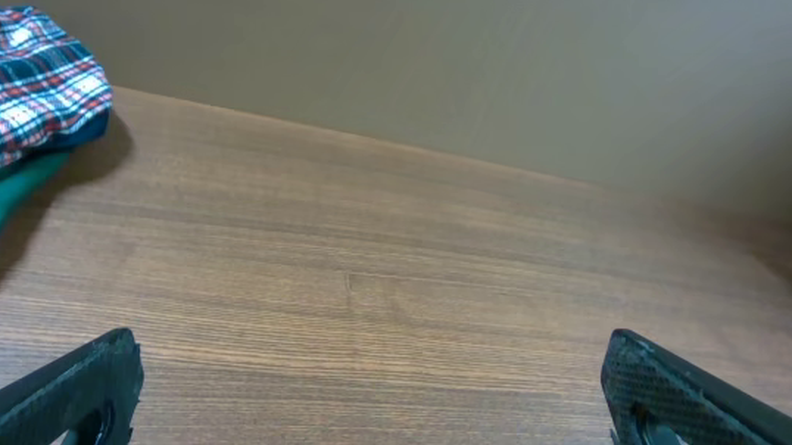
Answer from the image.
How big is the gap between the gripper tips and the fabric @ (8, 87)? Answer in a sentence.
The distance separating the fabric @ (8, 87) from the fingertips is 39.4 cm.
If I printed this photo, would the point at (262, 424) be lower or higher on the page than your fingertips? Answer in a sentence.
The point at (262, 424) is lower in the photo.
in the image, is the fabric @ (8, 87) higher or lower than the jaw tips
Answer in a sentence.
The fabric @ (8, 87) is higher in the image.
